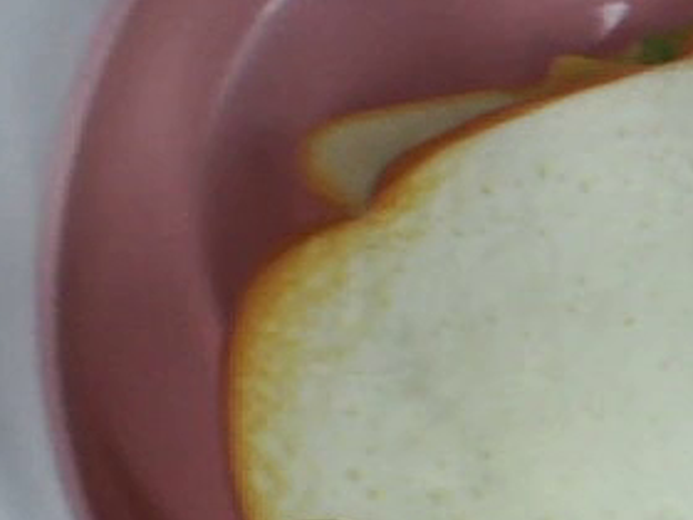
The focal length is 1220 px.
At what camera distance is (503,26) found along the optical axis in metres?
0.224

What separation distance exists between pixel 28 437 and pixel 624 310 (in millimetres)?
108

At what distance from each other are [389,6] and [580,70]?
3.8 centimetres

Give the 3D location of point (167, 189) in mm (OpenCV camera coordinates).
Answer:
(-29, -12, 211)

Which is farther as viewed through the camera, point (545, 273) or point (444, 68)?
point (444, 68)

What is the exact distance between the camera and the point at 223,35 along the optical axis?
0.692ft

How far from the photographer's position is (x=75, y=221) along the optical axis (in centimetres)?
19.6

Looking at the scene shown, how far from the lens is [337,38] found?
21.8 centimetres

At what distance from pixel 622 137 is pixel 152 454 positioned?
0.095 meters

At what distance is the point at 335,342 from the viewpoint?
18.3cm

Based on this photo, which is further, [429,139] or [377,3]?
[377,3]

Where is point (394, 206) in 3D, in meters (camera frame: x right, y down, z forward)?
(0.007, -0.008, 0.184)

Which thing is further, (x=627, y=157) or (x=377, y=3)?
(x=377, y=3)

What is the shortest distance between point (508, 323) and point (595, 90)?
0.037 meters

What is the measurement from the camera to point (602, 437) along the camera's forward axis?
18.6cm

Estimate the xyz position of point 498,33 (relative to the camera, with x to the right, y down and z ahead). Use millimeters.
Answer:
(28, -41, 224)

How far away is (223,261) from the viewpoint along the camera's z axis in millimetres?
218

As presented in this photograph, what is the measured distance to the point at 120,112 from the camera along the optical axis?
199 millimetres

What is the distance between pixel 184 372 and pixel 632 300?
3.06 inches

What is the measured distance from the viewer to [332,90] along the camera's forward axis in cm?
21.9
